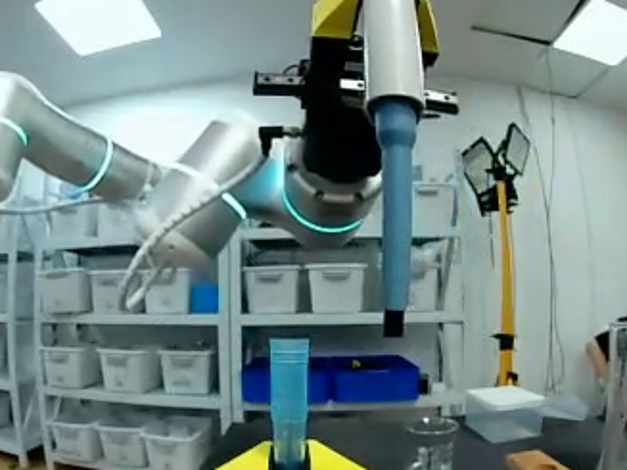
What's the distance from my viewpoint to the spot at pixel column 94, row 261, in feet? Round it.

It's about 8 ft away.

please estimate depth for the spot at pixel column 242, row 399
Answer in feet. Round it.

Somewhere near 6 ft.

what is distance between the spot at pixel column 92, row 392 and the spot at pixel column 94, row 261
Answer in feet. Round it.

Roughly 3 ft.

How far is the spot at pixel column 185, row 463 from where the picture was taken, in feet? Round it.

Roughly 6 ft.

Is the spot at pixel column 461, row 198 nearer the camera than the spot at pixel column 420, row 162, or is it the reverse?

It looks like the spot at pixel column 461, row 198 is nearer.

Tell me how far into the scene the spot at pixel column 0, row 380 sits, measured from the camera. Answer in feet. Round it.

The camera is 6 ft from the spot at pixel column 0, row 380.

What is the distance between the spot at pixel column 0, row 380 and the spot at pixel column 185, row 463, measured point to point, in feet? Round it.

roughly 4 ft

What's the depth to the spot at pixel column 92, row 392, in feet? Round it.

I'd estimate 6 ft.

